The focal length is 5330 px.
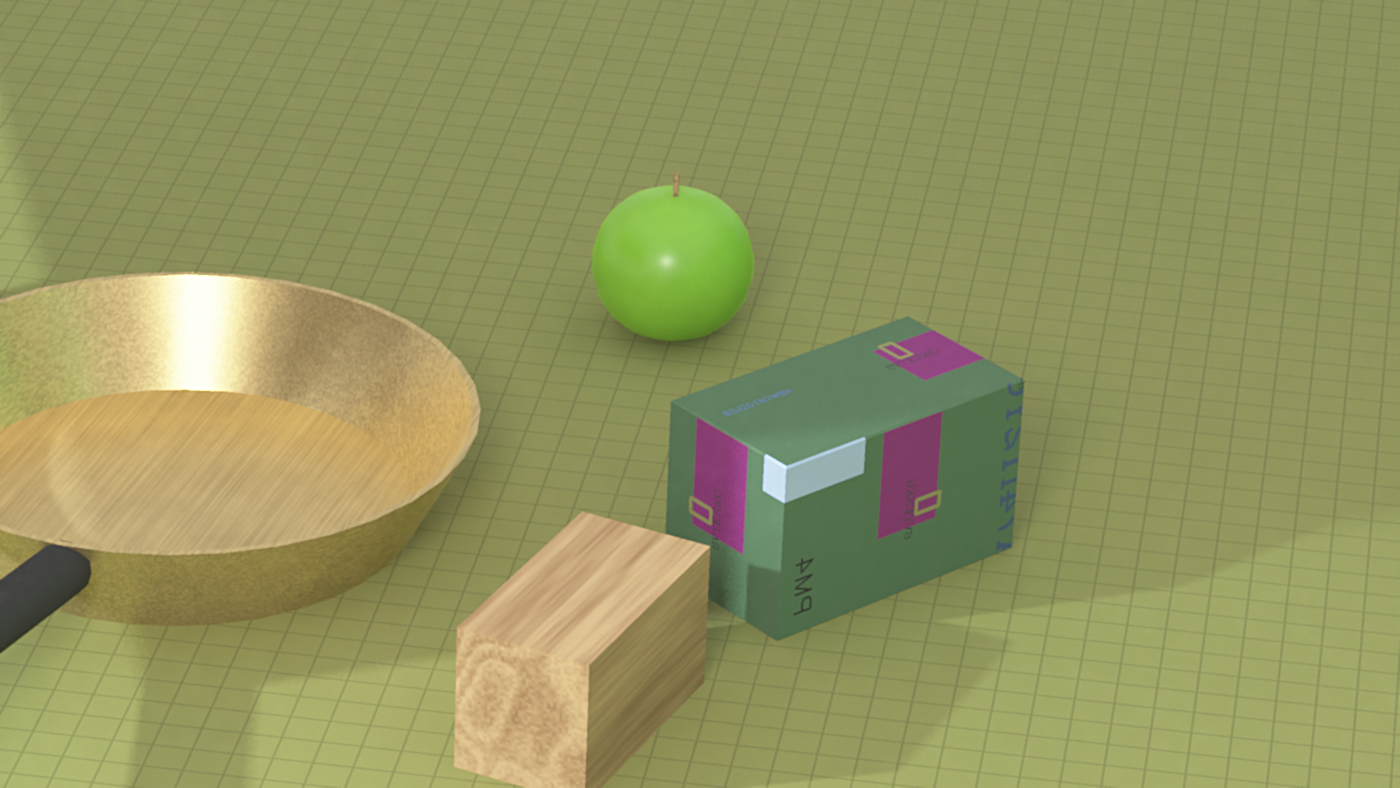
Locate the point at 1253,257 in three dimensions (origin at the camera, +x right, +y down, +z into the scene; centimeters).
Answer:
(24.7, -6.1, 237.8)

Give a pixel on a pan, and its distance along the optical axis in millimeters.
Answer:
(212, 446), 2175 millimeters

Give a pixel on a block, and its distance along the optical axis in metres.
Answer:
[581,655], 1.929 metres

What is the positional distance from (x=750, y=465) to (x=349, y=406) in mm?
228

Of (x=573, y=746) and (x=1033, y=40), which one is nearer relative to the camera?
(x=573, y=746)

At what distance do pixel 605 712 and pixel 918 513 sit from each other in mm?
196

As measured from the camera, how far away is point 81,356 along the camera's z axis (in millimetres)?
2208

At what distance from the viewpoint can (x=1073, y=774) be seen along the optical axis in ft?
6.504

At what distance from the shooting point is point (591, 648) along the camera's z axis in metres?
1.933

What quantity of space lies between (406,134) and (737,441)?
46.2cm

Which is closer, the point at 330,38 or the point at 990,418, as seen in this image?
the point at 990,418

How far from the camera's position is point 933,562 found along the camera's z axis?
6.902 feet

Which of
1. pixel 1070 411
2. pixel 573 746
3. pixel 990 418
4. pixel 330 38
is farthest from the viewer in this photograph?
pixel 330 38

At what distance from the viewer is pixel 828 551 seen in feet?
6.756

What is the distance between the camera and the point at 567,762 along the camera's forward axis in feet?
6.384

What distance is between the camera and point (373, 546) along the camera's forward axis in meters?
2.065

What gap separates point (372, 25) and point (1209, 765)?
0.743 m

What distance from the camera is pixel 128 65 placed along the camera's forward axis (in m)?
2.515

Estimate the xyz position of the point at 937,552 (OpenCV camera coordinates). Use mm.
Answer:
(94, 63, 2103)
